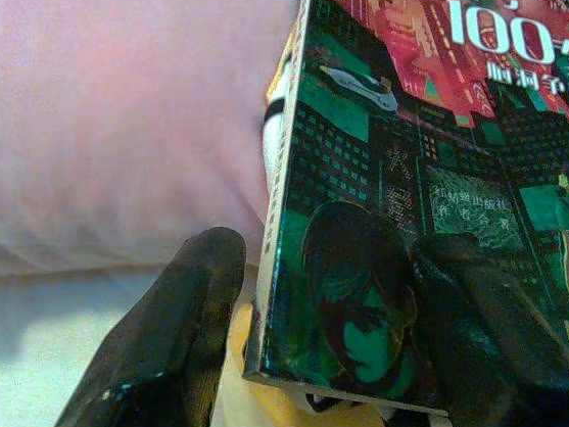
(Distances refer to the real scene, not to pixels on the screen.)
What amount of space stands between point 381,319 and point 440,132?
0.072 metres

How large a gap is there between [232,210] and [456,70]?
0.320ft

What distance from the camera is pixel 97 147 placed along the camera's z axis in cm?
12.1

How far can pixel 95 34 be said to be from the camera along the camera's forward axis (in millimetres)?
124

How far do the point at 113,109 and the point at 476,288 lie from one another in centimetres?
10.7

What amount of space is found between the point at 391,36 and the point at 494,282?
4.26 inches

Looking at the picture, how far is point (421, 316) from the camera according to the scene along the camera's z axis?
96 mm

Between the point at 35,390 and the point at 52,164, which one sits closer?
the point at 52,164

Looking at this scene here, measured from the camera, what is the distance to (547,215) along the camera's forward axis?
5.15 inches

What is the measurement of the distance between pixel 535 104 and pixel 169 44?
0.133 meters

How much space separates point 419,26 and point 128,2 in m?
0.103

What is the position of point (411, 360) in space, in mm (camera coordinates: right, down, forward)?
(29, 34, 94)

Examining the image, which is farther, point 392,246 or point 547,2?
point 547,2

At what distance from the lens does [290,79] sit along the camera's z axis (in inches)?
5.01

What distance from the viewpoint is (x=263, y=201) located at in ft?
0.414

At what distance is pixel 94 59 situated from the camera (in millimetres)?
122

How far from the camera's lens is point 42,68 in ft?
0.391

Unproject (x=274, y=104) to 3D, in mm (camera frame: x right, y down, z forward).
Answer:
(-3, -33, 126)

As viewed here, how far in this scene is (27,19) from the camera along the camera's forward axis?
12.2cm

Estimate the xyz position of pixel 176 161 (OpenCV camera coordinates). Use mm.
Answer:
(-32, -15, 124)
